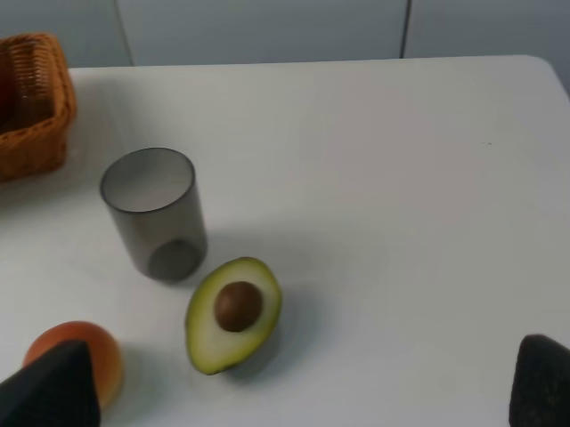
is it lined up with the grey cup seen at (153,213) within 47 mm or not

No.

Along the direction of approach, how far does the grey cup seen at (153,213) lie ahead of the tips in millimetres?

256 mm.

